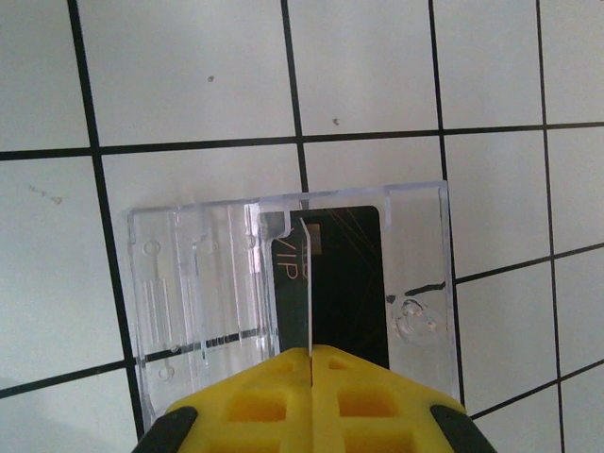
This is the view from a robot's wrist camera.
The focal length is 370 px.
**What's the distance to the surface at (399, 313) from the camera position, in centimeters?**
23.4 cm.

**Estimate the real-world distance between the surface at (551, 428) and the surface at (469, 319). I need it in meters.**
0.132 m.

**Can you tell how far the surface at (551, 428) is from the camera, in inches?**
11.5 in.

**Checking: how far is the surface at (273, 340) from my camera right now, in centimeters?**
20.1 cm.

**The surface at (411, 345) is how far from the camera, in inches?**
9.4 in.

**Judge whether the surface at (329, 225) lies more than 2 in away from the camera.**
Yes.

